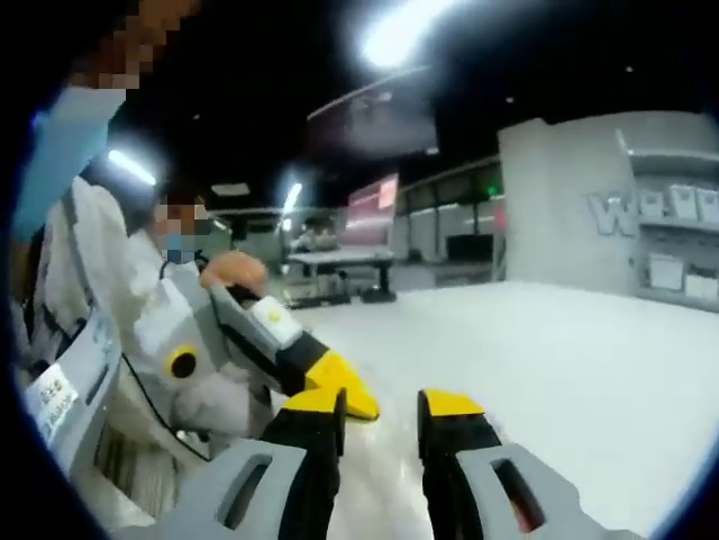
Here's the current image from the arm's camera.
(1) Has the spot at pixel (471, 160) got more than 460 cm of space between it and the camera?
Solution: no
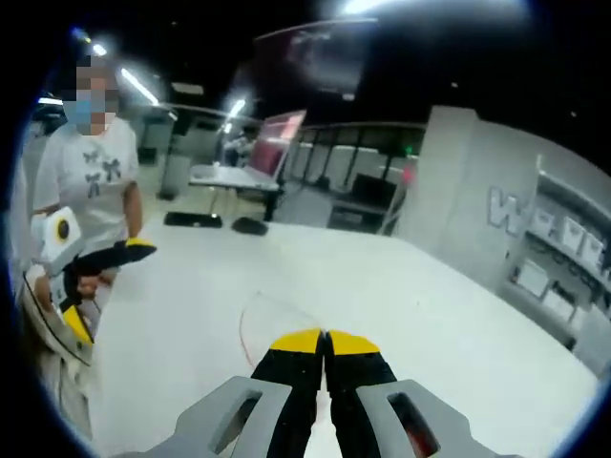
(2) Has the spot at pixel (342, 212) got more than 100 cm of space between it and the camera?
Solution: yes
